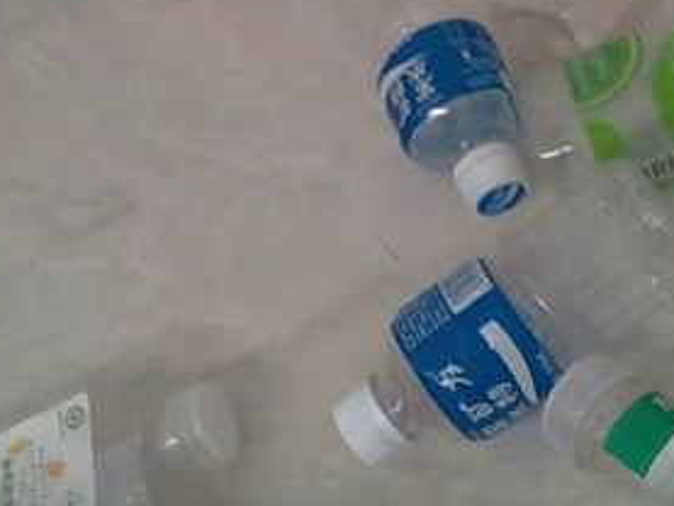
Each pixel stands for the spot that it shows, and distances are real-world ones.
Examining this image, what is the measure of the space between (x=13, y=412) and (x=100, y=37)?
287mm

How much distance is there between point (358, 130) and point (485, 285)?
0.183 m

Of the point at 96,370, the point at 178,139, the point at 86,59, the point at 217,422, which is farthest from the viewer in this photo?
the point at 86,59

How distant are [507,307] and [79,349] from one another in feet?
0.941

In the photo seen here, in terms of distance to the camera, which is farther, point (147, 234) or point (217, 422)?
point (147, 234)

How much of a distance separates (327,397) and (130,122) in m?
0.266

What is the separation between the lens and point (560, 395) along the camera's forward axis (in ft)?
1.182

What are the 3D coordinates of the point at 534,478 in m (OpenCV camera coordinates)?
(0.080, 0.091, 0.398)

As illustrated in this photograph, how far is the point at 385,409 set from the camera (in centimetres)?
39.3

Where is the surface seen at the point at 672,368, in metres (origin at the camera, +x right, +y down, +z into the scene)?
(0.136, 0.046, 0.390)

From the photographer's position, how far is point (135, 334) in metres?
0.543

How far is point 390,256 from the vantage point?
483 mm

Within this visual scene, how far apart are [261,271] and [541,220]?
159 millimetres

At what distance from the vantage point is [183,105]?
0.615 m

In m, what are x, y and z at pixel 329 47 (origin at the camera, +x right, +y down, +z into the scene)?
(-0.004, -0.126, 0.575)

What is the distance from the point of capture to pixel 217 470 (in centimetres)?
47.5

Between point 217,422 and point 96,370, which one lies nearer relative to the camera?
point 217,422

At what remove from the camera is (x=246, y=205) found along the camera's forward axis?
54.7 centimetres

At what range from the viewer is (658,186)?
0.417 metres

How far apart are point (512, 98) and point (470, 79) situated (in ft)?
0.078

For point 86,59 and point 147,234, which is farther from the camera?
point 86,59

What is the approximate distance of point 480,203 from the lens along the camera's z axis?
435 millimetres

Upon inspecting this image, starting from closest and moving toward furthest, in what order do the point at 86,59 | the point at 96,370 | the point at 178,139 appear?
the point at 96,370
the point at 178,139
the point at 86,59
